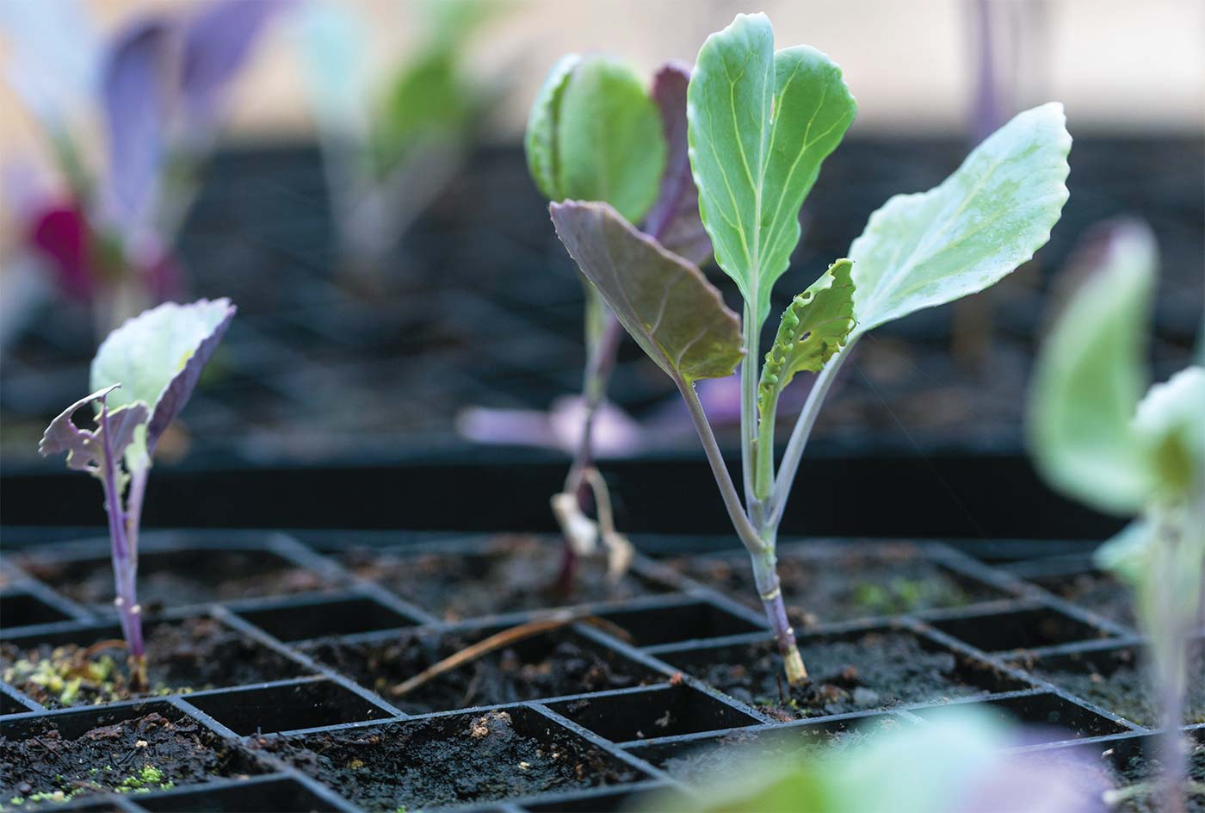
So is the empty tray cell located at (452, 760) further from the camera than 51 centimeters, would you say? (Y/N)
N

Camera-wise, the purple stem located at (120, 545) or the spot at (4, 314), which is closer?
the purple stem located at (120, 545)

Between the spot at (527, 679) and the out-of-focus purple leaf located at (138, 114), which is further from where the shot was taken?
the out-of-focus purple leaf located at (138, 114)

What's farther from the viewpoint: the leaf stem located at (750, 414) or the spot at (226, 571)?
the spot at (226, 571)

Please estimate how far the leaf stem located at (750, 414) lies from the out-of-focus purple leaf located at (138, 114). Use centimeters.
approx. 25 centimeters

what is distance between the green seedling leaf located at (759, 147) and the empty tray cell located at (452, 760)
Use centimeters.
approx. 9 centimeters

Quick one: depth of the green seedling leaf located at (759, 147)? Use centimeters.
approx. 29 centimeters

